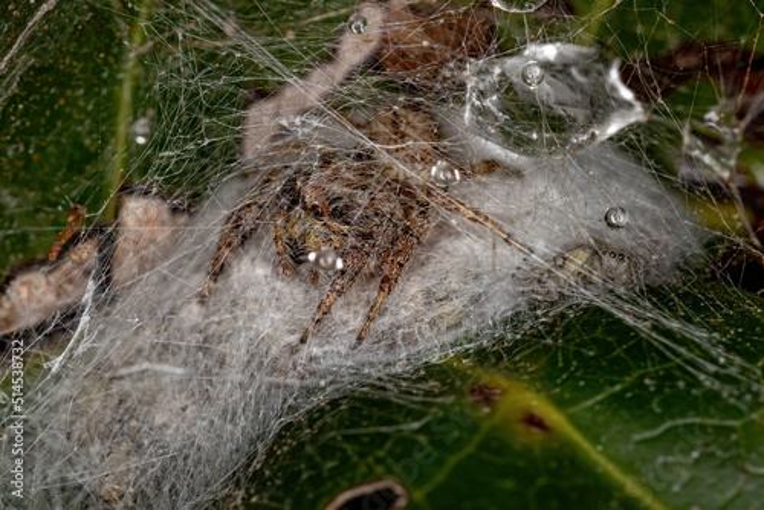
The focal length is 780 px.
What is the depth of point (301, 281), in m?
0.02
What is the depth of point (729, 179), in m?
0.02
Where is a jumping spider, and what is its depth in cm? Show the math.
Position in the image: (356, 208)
Edge pixels: (200, 290), (494, 162)
Span in pixels = √((494 - 200)² + (290 - 162)²) = 321 px
True span ≈ 1.0 cm
Depth = focal length · true span / span in pixels = 780 · 1.0 / 321 = 2.4 cm
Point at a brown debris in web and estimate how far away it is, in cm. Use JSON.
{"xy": [67, 229], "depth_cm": 2.4}
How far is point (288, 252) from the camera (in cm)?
2.4
